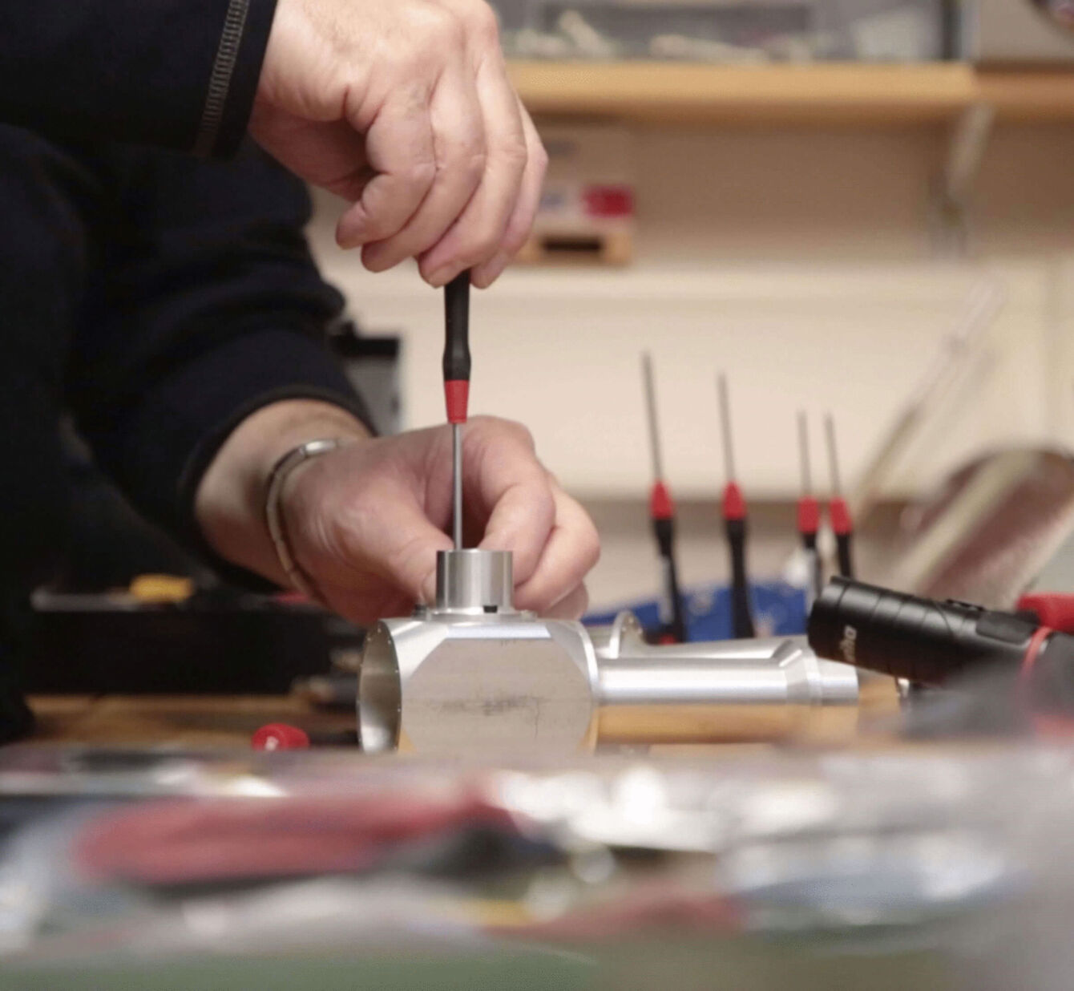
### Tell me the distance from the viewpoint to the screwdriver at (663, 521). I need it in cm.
96.0 cm

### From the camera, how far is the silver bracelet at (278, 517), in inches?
33.8 in

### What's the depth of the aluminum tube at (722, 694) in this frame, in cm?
64.9 cm

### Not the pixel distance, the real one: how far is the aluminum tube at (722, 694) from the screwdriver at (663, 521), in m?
0.315 m

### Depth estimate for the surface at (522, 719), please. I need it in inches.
25.1 in

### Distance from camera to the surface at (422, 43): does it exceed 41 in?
no

